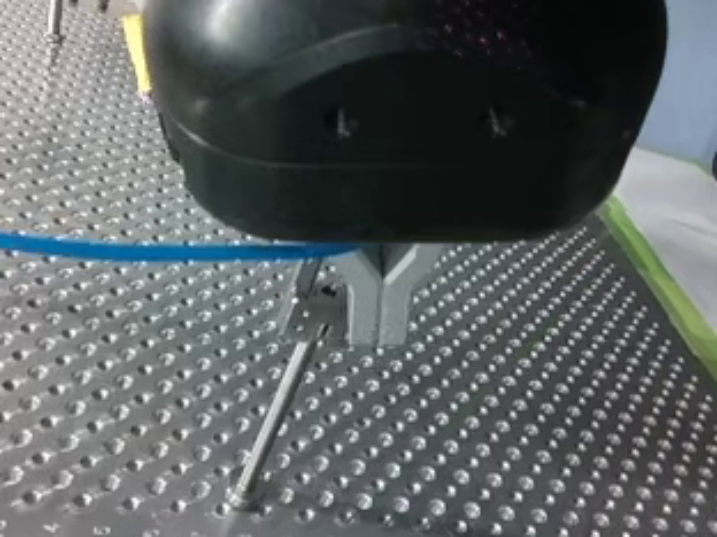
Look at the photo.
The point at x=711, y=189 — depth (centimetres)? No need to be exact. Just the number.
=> 96
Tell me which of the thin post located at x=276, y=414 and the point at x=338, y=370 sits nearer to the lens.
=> thin post located at x=276, y=414
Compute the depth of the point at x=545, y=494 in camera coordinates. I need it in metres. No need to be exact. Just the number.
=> 0.39
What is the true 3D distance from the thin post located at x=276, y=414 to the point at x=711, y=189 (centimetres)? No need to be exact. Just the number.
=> 86
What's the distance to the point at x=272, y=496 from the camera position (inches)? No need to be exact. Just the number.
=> 13
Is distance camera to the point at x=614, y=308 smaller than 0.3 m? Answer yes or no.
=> No.
